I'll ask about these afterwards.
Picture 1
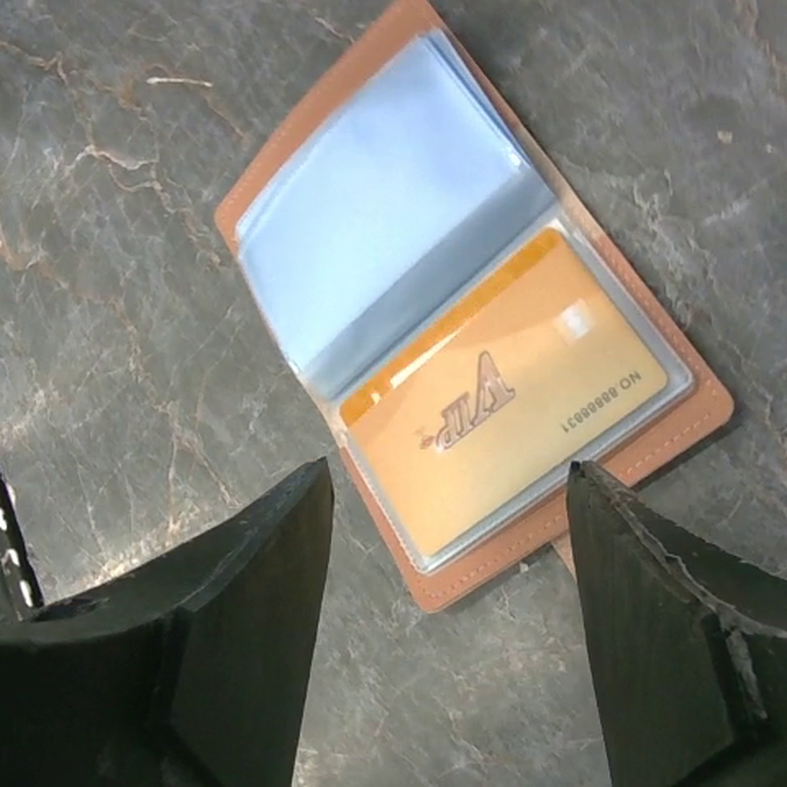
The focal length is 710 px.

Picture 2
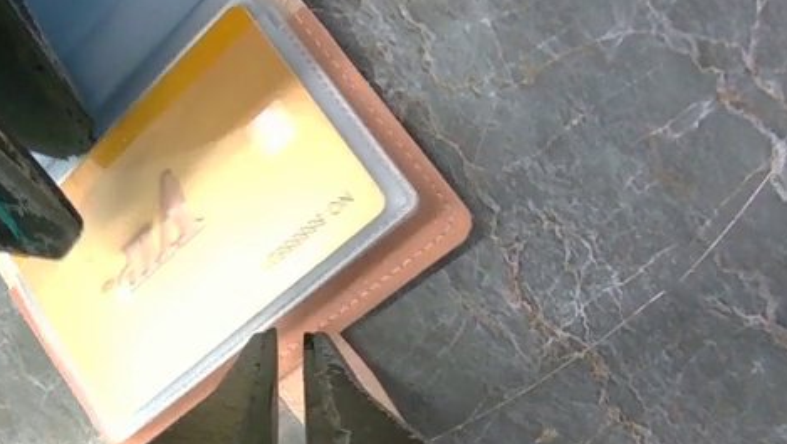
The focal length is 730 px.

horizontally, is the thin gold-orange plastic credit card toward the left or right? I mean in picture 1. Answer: right
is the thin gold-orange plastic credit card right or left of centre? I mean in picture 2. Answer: left
